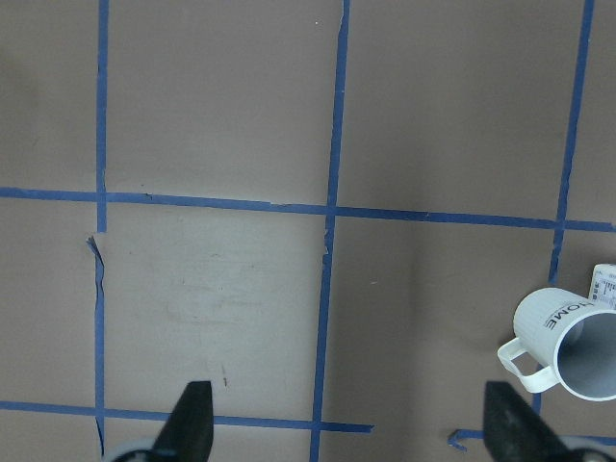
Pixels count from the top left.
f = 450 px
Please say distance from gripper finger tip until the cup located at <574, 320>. 12.6 inches
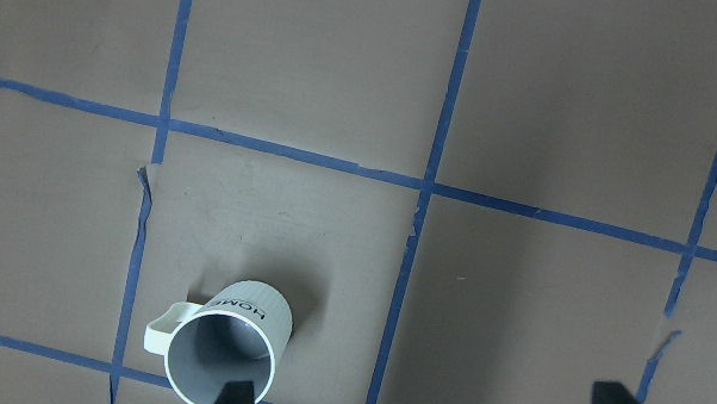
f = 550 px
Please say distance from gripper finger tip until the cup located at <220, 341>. 15.4 inches
